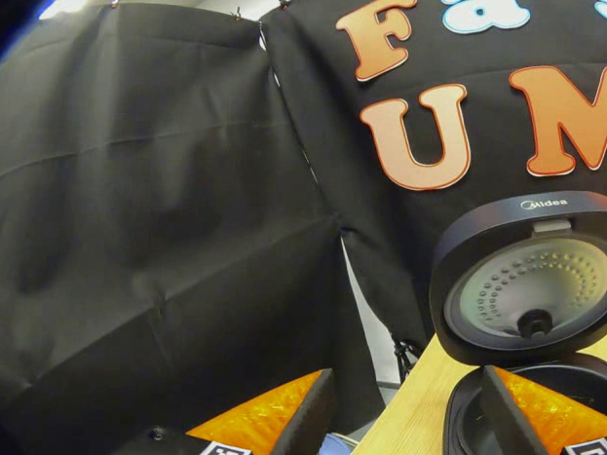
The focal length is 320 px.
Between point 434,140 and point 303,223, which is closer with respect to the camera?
point 434,140

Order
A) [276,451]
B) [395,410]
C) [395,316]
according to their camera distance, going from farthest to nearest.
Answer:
1. [395,316]
2. [395,410]
3. [276,451]

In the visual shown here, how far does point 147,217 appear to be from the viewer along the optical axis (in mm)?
611

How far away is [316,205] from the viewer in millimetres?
1040

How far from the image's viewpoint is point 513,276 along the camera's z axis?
23.3cm

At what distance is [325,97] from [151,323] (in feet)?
2.947

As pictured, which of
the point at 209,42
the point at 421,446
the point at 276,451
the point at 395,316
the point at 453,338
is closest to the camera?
the point at 276,451

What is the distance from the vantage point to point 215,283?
696mm

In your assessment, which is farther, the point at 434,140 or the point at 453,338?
the point at 434,140

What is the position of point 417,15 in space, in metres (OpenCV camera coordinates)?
(0.244, -0.680, 0.638)

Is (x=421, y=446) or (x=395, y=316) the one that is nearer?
(x=421, y=446)

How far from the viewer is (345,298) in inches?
42.54

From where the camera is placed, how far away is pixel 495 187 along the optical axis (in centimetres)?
64.3

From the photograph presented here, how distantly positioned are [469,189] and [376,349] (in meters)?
0.889

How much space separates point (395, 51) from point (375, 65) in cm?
8.0

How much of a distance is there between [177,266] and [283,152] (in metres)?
0.538

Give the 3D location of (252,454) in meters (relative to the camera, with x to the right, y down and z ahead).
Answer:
(-0.023, 0.075, 0.070)

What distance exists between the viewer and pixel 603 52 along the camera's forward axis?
0.330 metres

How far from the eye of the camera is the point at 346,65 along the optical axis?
34.14 inches

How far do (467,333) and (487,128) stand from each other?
0.581 meters

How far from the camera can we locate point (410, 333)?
3.615ft

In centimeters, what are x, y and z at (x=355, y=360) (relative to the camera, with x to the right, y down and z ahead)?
(17.4, 59.2, 111.0)

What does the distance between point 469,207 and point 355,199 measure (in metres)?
0.404
